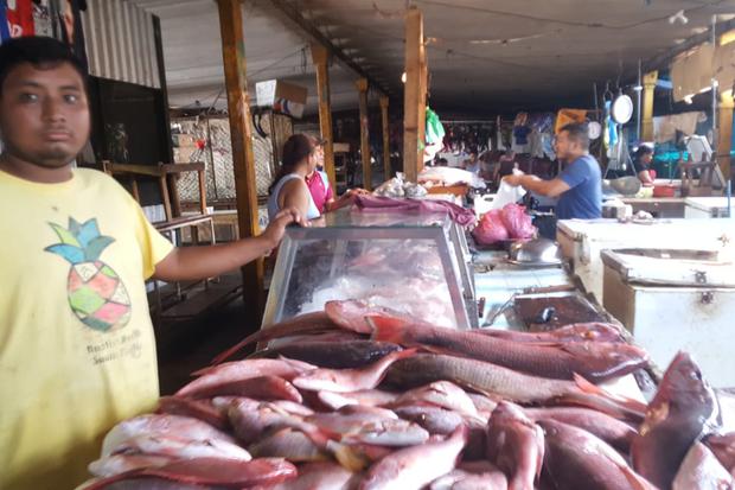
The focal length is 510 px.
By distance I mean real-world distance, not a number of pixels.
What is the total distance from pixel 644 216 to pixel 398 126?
16.0 meters

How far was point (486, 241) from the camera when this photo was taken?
16.5 feet

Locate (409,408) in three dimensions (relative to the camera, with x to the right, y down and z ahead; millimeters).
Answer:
(106, 413, 1276)

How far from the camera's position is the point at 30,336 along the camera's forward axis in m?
1.52

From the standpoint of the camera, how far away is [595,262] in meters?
3.92

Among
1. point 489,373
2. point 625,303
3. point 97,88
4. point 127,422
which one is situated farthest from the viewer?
point 97,88

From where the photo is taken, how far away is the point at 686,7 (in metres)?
7.61

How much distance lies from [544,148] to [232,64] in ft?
49.1

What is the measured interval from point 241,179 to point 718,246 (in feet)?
15.5

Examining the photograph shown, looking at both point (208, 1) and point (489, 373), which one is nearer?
point (489, 373)

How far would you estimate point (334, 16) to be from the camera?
7.86m

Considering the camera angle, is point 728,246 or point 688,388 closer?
point 688,388

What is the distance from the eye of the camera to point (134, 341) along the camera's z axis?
1766mm

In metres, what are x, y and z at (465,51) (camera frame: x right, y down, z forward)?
(2.06, -4.07, 10.65)

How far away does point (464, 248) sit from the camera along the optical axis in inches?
142

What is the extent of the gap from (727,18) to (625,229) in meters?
6.62

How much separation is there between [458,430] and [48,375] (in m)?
1.25

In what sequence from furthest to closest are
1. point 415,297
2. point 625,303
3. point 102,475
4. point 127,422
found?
1. point 625,303
2. point 415,297
3. point 127,422
4. point 102,475

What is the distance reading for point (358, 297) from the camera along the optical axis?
2445 millimetres

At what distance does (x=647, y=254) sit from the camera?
11.5 feet

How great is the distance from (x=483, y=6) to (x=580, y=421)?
7.13 metres

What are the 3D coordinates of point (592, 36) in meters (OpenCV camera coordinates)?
(4.20, -3.90, 9.45)

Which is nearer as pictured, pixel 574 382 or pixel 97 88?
pixel 574 382
